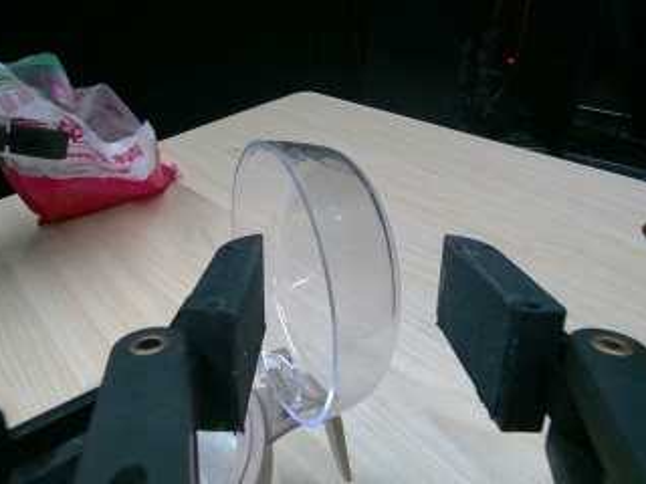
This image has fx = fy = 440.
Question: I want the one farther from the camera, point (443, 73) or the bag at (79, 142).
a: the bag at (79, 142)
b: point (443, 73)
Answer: b

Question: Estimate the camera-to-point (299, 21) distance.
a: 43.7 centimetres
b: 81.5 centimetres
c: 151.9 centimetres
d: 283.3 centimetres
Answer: c

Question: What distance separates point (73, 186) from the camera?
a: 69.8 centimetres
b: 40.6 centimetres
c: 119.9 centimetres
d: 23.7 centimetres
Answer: b

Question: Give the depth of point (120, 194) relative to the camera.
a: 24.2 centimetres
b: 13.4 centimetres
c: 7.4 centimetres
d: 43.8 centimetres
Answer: d

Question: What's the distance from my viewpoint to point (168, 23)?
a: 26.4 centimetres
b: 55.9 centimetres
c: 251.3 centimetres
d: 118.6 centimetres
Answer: d

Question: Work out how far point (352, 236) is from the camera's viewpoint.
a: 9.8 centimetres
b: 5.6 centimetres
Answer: a

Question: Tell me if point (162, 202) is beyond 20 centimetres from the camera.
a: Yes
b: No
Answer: a

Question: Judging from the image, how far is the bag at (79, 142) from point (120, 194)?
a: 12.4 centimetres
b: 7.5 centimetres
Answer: b

